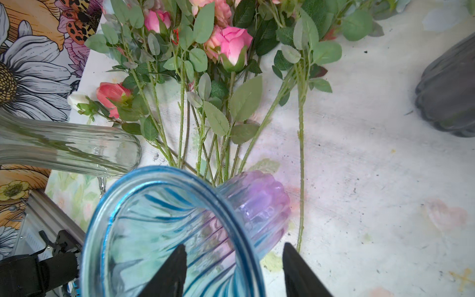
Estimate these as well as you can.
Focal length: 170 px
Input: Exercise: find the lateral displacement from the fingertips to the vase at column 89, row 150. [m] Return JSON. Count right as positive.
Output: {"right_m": -0.259}
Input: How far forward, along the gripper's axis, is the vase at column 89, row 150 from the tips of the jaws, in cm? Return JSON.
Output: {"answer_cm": 20.6}
